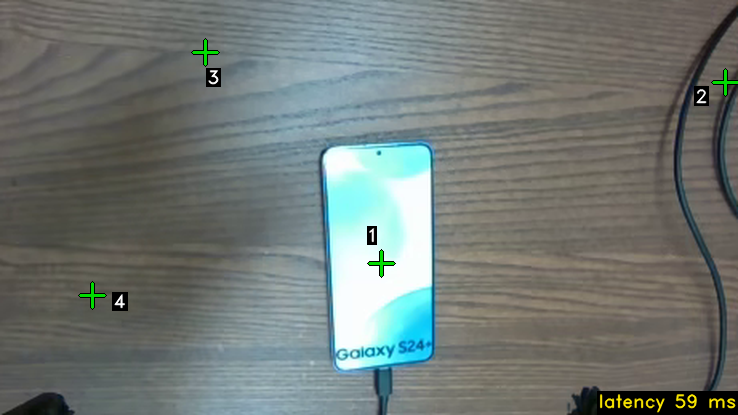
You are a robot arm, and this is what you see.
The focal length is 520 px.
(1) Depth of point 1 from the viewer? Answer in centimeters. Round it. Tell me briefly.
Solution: The scene depth at point 1 is 36 centimetres.
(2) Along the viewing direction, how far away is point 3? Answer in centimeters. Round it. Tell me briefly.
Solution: The range from the camera to point 3 is 32 centimetres.
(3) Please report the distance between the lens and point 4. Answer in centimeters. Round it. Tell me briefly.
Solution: In camera coordinates, point 4 has a depth of 32 centimetres.
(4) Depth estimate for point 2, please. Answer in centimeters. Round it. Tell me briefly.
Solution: The distance from the camera to point 2 is 42 centimetres.
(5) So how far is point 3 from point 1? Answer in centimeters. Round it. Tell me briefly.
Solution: The straight-line distance between point 3 and point 1 is 18 centimetres.
